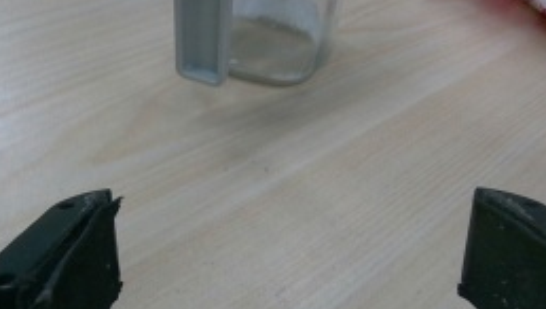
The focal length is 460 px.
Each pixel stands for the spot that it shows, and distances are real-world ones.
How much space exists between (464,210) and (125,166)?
0.447 feet

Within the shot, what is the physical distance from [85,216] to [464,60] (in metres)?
0.24

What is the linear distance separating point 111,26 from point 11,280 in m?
0.23

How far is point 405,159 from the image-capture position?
0.20 m

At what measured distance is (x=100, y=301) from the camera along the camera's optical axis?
85 mm

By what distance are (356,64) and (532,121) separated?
91 millimetres

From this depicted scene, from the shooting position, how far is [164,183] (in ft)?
0.58

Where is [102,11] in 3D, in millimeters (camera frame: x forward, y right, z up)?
(270, -101, 84)

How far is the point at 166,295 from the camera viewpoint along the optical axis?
0.14 metres

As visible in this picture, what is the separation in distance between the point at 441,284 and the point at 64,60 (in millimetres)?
203

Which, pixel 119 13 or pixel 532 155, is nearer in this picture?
pixel 532 155

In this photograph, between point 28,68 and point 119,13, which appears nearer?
point 28,68

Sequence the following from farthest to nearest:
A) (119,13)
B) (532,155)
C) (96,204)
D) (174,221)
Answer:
(119,13)
(532,155)
(174,221)
(96,204)

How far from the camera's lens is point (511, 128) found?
8.86 inches

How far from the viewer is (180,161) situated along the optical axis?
0.615 feet

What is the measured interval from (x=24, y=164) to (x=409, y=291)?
153 mm

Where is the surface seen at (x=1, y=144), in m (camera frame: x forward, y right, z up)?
(0.184, -0.112, 0.004)

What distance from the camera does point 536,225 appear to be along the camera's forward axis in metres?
0.07

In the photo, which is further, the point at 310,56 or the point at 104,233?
the point at 310,56

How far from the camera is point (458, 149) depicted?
0.689 feet

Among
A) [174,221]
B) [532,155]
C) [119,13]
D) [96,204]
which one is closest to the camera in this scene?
[96,204]

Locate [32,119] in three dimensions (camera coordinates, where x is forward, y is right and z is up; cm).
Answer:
(19.7, -10.5, 1.5)

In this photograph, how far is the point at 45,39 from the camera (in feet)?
0.80
